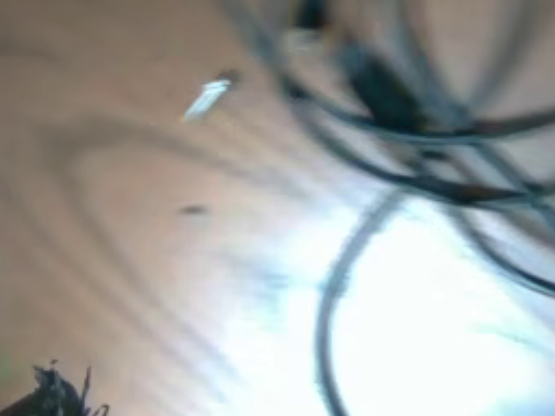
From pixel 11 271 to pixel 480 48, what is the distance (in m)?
0.231

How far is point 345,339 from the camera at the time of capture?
0.274 meters

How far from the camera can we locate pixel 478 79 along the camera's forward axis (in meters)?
0.237

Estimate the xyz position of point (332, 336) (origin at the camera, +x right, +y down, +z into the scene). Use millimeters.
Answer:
(23, 50, 276)

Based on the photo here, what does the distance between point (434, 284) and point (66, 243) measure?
165 mm

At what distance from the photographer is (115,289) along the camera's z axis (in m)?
0.320

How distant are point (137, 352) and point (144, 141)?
0.090m

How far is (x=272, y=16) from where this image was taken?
0.270 m

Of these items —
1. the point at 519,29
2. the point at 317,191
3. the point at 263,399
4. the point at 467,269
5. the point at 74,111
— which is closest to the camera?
the point at 519,29

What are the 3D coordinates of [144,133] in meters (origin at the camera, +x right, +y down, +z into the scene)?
(-0.052, -0.031, 0.303)

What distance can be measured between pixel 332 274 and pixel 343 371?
0.126 feet

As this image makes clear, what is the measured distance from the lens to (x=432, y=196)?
0.822ft

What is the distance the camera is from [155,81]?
29.8cm

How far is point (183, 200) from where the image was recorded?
11.78 inches

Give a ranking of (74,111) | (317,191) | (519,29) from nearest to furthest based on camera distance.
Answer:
(519,29) → (317,191) → (74,111)

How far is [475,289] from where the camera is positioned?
0.248 meters

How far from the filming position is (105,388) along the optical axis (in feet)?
1.082

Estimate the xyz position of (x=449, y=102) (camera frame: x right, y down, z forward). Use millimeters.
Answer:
(61, -37, 243)

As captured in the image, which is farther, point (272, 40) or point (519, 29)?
point (272, 40)

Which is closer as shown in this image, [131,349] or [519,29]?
[519,29]

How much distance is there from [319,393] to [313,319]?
30 millimetres

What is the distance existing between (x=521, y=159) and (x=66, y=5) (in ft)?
0.657

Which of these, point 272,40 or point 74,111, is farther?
point 74,111
